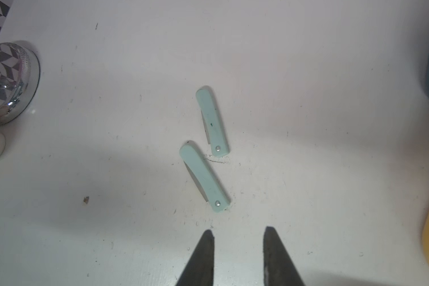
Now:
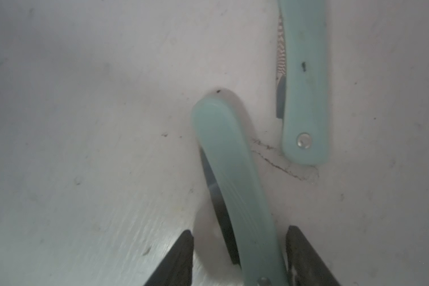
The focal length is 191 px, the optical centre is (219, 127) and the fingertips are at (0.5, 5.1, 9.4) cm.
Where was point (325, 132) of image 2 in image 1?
[224, 143]
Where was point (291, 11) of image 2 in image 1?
[203, 108]
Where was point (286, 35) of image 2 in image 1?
[204, 116]
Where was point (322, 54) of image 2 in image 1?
[217, 118]
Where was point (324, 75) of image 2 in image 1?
[219, 124]
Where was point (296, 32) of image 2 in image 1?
[206, 114]
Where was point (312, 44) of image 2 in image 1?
[213, 116]
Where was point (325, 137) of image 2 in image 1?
[224, 145]
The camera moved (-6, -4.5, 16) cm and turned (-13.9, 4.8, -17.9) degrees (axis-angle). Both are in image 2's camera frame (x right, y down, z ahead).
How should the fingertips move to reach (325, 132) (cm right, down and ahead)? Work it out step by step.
In image 1: (224, 143)
Lens distortion: small
Corrected for the turn = (224, 143) rotated by (13.9, -4.8, 17.9) degrees = (210, 95)
Parallax in x = 210 − 325 = -115 px
Pixels from centre = 210 − 219 = -9 px
Depth = (focal length × move right − pixels from centre × move ahead) ÷ parallax = (191 × (-6) − (-9) × 16) ÷ (-115) = (-1146 − (-144)) ÷ (-115) = -1002 ÷ (-115) = 8.7 cm
Right of the camera = (x − centre x) × depth ÷ focal length = (325 − 219) × 8.7 ÷ 191 = 4.8 cm
Down from the camera = (y − centre y) × depth ÷ focal length = (132 − 127) × 8.7 ÷ 191 = 0.2 cm
Offset = (right, down, depth) − fingertips = (4.8, 0.2, 8.7) − (0.5, 5.1, 9.4) = (4.3, -4.9, -0.7) cm
Between the fingers? no
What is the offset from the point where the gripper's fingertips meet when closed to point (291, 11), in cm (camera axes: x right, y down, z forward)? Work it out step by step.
In image 1: (203, 108)
Lens distortion: small
Corrected for the turn = (203, 108) rotated by (13.9, -4.8, 17.9) degrees = (200, 52)
Parallax in x = 200 − 291 = -91 px
Pixels from centre = 200 − 219 = -19 px
Depth = (focal length × move right − pixels from centre × move ahead) ÷ parallax = (191 × (-6) − (-19) × 16) ÷ (-91) = (-1146 − (-304)) ÷ (-91) = -842 ÷ (-91) = 9.3 cm
Right of the camera ≈ 3.5 cm
Down from the camera ≈ -5.3 cm
Offset = (right, down, depth) − fingertips = (3.5, -5.3, 9.3) − (0.5, 5.1, 9.4) = (3.0, -10.4, -0.1) cm
Between the fingers? no
